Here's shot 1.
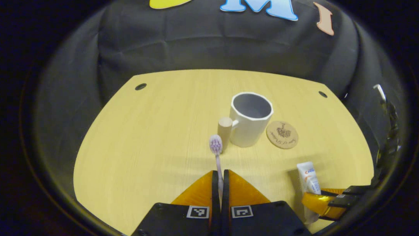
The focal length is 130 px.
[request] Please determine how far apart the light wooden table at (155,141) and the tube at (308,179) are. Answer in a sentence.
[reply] From the light wooden table at (155,141) to the tube at (308,179) it is 0.357 m.
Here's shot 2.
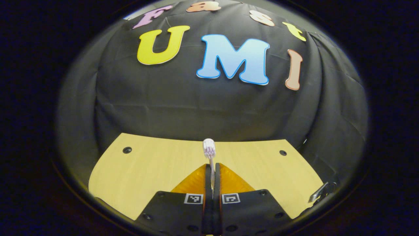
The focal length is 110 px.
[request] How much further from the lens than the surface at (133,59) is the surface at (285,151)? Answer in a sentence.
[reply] The range offset of the surface at (285,151) beyond the surface at (133,59) is 0.138 m.
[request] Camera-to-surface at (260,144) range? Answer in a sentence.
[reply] Seen from the camera, the surface at (260,144) lies at a depth of 0.603 m.
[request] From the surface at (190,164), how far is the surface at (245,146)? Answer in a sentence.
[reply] From the surface at (190,164) to the surface at (245,146) it is 0.338 m.
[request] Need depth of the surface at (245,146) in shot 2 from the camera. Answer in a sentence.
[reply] The surface at (245,146) in shot 2 lies at roughly 0.577 m from the camera.
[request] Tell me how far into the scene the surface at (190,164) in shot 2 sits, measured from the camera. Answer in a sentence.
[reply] Measured from the camera, the surface at (190,164) in shot 2 is 0.415 m away.
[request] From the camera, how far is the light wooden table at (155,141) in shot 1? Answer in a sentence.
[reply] Along the camera's viewing axis, the light wooden table at (155,141) in shot 1 is 0.293 m out.
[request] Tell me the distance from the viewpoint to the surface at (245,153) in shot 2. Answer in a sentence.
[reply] From where the picture was taken, the surface at (245,153) in shot 2 is about 0.520 m away.
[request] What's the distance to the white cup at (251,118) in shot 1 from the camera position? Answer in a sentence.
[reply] The estimated depth of the white cup at (251,118) in shot 1 from the camera is 0.207 m.
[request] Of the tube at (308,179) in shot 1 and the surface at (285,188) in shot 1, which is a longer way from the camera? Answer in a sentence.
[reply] Of the two, the tube at (308,179) in shot 1 and the surface at (285,188) in shot 1, the farther is the surface at (285,188) in shot 1.
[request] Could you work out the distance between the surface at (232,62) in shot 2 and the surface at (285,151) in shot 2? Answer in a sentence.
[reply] Measured in 3D, the distance from the surface at (232,62) in shot 2 to the surface at (285,151) in shot 2 is 0.685 m.
